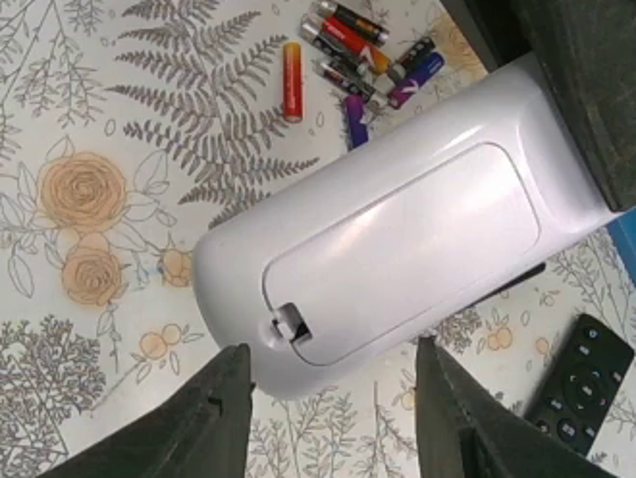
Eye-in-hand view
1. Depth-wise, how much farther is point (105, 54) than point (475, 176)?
22.1 centimeters
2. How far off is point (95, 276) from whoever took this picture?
35.0 centimeters
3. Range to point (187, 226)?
37.0 centimeters
